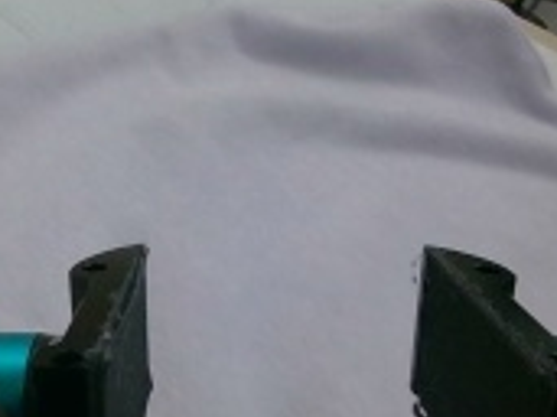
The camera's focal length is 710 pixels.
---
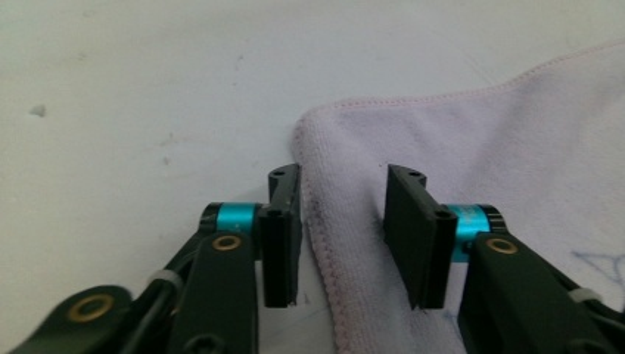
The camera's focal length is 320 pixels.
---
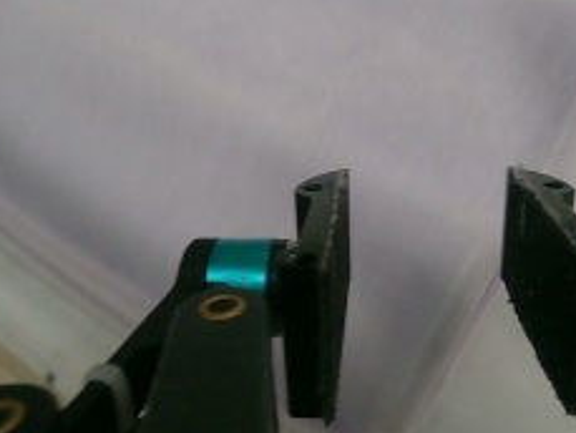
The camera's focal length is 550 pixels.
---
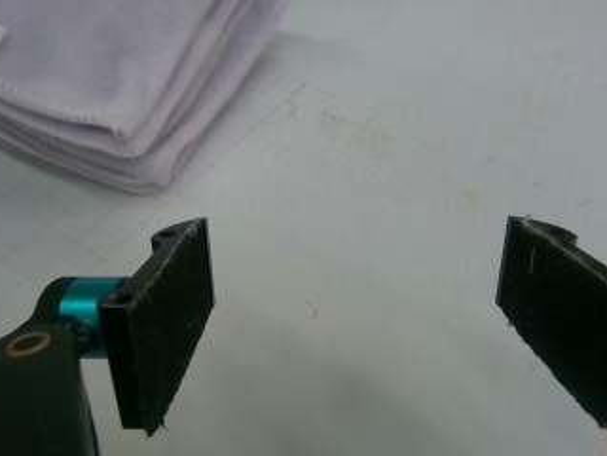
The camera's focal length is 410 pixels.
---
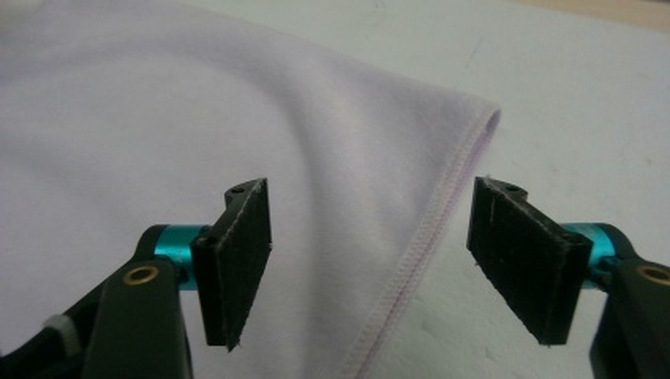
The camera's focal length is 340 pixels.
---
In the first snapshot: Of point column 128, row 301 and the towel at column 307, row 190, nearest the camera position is point column 128, row 301.
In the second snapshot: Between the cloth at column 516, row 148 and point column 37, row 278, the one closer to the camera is point column 37, row 278.
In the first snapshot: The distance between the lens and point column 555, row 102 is 39.6 cm.
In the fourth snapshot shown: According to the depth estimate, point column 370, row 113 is 24.7 cm from the camera.
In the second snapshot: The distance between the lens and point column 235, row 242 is 6.8 cm.
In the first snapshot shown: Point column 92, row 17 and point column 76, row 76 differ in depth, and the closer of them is point column 76, row 76.
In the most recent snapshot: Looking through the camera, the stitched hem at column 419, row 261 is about 14.7 cm away.
